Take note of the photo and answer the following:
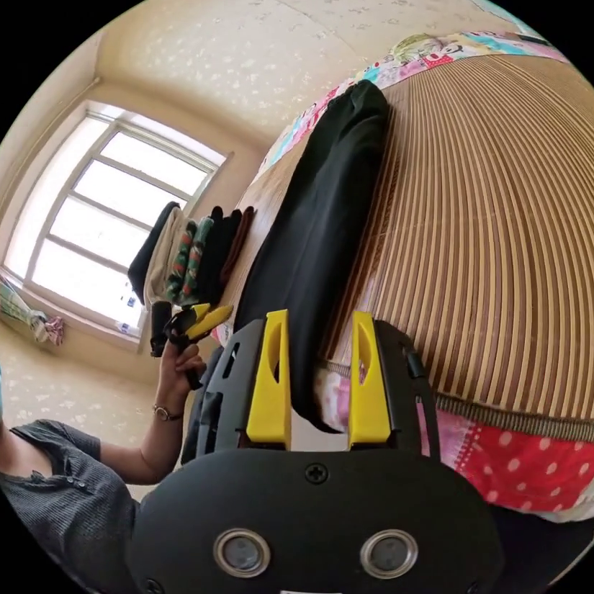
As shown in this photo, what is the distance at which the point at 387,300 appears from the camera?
0.569ft

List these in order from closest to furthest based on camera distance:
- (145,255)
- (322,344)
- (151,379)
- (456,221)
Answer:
(456,221) < (322,344) < (145,255) < (151,379)

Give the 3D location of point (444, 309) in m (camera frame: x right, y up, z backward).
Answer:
(0.111, -0.007, -0.127)

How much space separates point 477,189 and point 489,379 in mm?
173

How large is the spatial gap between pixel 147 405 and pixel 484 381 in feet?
6.03

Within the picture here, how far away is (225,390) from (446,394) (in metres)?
0.13

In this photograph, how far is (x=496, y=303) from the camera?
0.314ft

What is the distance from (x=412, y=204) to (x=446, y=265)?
0.306 ft

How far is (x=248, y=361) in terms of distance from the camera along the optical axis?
8.5cm

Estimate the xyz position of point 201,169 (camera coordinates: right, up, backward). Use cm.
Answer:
(-103.5, 137.8, -184.1)

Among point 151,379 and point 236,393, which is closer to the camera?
point 236,393

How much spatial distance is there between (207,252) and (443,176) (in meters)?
0.71

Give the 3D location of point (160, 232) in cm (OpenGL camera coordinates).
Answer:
(-54.8, 26.8, -69.6)

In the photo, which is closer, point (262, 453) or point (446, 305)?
point (262, 453)

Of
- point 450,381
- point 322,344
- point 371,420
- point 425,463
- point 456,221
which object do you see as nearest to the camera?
point 425,463

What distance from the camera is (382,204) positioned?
0.739 ft

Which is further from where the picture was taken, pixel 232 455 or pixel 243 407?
pixel 243 407

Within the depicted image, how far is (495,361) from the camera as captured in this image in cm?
8.3

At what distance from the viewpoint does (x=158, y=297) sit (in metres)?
0.66

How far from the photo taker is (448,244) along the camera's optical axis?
0.467 ft

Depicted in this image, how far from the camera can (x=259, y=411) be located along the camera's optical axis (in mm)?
65

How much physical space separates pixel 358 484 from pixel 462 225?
19.9 cm

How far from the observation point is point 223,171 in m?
1.76
